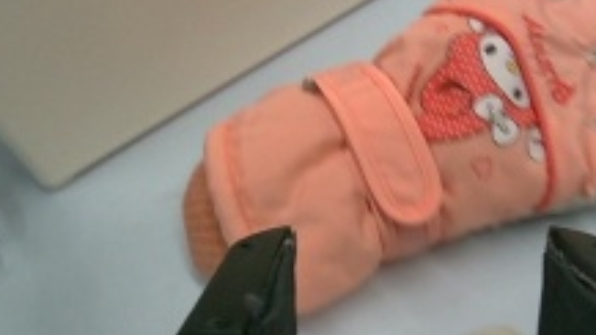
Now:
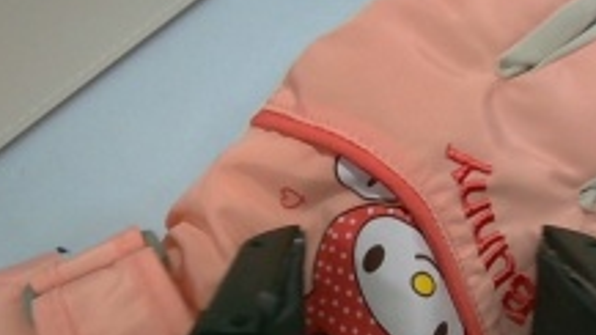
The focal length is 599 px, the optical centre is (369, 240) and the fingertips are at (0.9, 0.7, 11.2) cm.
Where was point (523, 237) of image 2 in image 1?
[560, 65]
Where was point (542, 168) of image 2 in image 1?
[568, 35]
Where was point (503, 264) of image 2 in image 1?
[551, 75]
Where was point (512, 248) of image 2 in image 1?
[556, 69]
